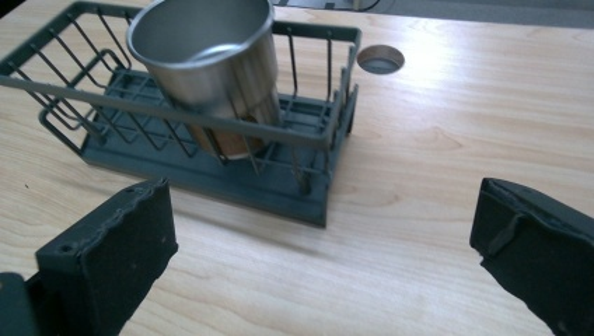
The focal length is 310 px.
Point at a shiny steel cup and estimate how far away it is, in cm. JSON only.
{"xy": [201, 44], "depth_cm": 20.1}
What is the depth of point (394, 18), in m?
0.363
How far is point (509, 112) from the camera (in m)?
0.272
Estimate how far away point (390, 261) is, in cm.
21.2
